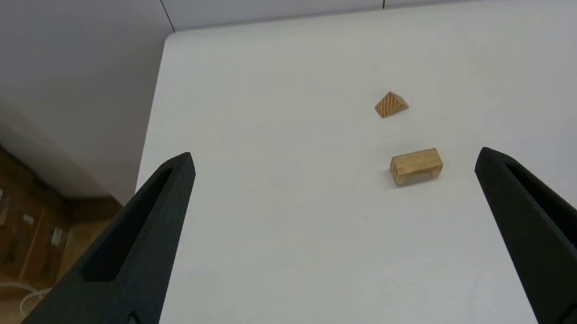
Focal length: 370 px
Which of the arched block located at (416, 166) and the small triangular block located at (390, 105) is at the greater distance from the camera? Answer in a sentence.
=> The farther one is the small triangular block.
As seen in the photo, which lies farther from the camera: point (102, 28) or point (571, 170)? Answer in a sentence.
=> Point (102, 28) is the farther one.
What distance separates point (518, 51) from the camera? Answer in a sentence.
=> I'd estimate 23.8 inches.
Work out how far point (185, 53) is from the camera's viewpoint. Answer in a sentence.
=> I'd say 27.1 inches.
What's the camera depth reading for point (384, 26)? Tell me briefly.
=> About 26.4 inches from the camera.
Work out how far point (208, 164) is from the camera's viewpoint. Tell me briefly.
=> Approximately 21.5 inches.
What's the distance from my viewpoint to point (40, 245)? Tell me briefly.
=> Close to 47.7 inches.
